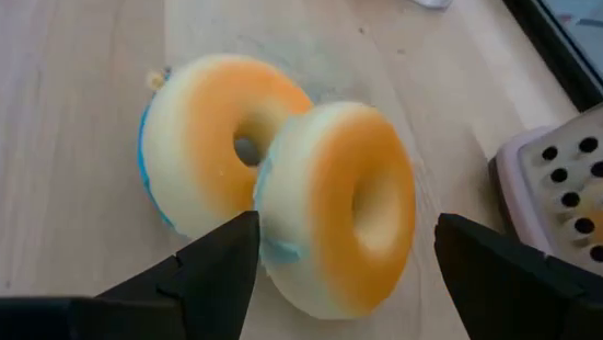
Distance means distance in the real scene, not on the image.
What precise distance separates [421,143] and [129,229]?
164 millimetres

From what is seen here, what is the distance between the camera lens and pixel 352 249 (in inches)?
4.82

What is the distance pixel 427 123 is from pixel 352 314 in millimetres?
142

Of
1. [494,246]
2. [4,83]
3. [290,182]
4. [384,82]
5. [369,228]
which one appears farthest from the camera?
[384,82]

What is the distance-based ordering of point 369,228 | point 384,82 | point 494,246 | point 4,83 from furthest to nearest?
point 384,82 → point 4,83 → point 369,228 → point 494,246

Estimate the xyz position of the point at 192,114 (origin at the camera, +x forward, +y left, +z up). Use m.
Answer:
(0.129, 0.039, 0.020)

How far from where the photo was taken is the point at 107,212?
15.2 centimetres

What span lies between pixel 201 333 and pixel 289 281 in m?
0.05

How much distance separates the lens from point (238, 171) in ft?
0.44

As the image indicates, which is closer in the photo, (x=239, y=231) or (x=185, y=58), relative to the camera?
(x=239, y=231)

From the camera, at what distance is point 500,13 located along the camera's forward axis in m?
0.32

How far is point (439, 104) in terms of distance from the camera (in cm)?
23.5

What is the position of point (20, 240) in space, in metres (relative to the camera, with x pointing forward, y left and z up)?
(0.140, 0.109, -0.027)

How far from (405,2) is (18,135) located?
27.6 cm

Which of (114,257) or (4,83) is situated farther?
(4,83)

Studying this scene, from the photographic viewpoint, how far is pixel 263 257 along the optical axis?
0.397ft

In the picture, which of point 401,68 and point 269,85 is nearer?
point 269,85

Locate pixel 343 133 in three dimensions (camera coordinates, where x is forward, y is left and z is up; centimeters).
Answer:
(12.4, -1.5, 1.3)

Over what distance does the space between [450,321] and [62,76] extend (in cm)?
22.4

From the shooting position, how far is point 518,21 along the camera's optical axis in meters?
0.31

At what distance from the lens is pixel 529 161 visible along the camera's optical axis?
0.18 metres

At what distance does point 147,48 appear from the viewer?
0.20m

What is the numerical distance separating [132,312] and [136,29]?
0.662ft
